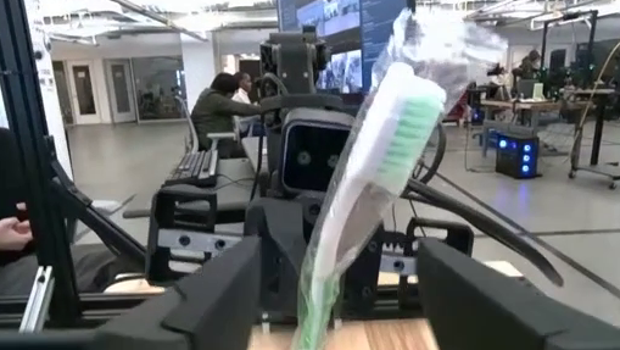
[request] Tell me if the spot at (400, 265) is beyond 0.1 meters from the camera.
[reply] Yes
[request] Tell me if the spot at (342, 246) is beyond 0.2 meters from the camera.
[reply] No
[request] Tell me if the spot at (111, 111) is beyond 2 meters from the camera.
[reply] Yes
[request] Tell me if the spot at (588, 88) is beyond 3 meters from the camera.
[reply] Yes
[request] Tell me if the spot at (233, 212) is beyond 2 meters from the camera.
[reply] No
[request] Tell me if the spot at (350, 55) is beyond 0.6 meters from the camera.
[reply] Yes
